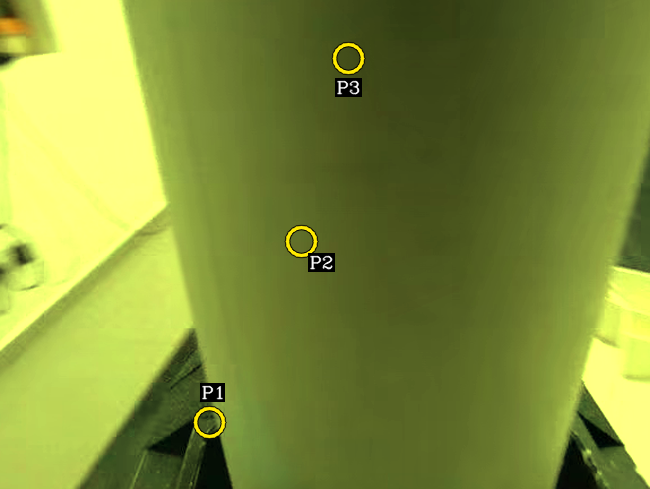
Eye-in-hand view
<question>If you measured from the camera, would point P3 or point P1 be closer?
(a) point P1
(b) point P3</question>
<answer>b</answer>
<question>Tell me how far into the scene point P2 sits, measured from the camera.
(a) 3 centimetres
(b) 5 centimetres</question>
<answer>b</answer>
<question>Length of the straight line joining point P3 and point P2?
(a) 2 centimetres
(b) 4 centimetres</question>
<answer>a</answer>
